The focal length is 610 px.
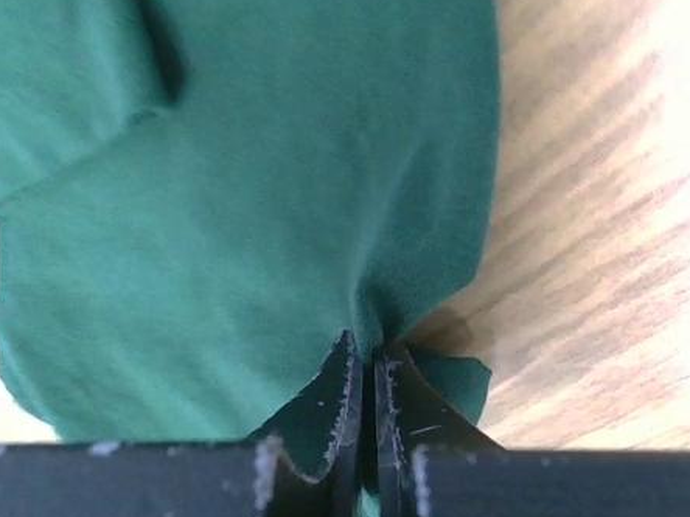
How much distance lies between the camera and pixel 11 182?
0.627 ft

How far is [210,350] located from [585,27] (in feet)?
0.459

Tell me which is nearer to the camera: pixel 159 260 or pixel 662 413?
pixel 662 413

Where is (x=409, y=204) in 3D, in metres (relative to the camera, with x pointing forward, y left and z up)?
(0.145, -0.015, 0.014)

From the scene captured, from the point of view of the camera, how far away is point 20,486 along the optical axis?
0.034m

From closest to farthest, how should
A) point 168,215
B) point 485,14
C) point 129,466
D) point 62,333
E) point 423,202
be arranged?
1. point 129,466
2. point 485,14
3. point 423,202
4. point 168,215
5. point 62,333

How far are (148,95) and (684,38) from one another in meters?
0.122

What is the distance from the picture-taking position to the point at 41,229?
19.9cm

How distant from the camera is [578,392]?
0.530ft

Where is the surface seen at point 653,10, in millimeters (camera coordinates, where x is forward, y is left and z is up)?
(112, -58, 47)

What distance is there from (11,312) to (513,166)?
182 millimetres

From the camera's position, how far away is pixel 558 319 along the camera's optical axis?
0.152m

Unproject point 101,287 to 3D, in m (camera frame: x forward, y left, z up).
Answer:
(0.204, 0.080, -0.009)

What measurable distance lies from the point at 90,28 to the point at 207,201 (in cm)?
5.0

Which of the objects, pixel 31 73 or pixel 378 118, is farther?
pixel 31 73

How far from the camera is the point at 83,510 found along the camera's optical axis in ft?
0.108

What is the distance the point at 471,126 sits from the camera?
132 mm

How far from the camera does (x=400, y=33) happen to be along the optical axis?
12.8 cm

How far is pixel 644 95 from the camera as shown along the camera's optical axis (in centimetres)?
11.9

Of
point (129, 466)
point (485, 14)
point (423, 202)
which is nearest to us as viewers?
point (129, 466)

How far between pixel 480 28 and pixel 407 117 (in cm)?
2.4

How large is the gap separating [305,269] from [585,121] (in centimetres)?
8.0

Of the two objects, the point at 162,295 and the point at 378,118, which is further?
the point at 162,295
